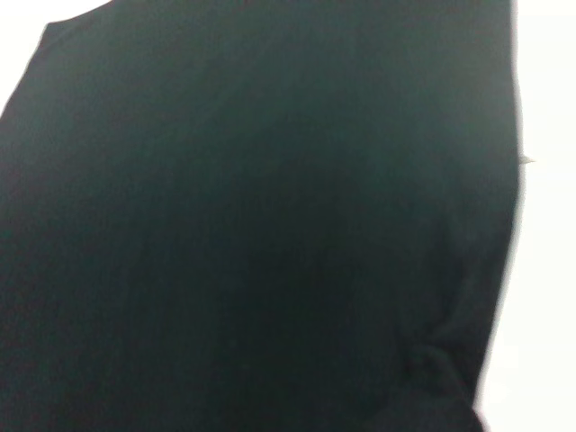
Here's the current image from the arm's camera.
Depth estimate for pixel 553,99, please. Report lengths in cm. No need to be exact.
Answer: 32 centimetres
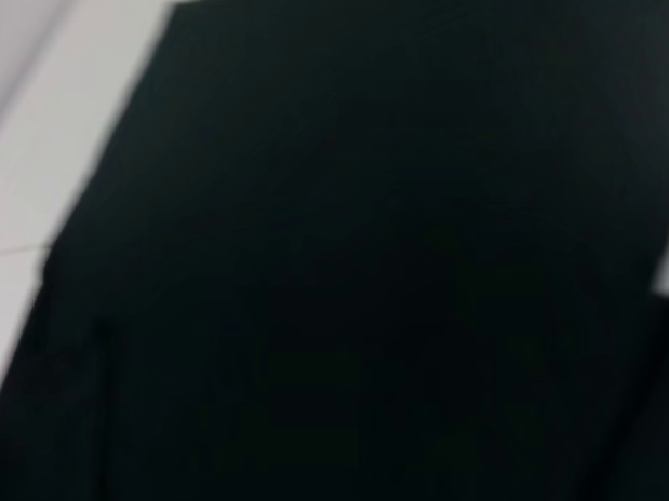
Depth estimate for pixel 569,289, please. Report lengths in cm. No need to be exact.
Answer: 29 centimetres
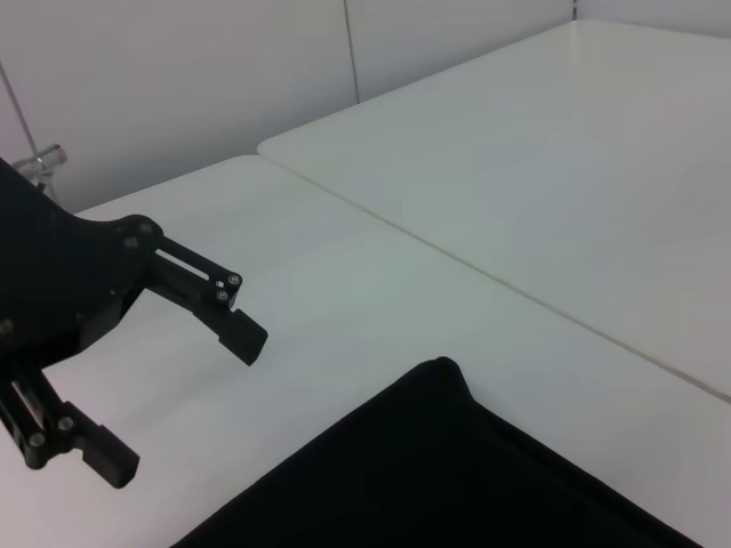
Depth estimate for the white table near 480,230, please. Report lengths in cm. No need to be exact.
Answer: 59 centimetres
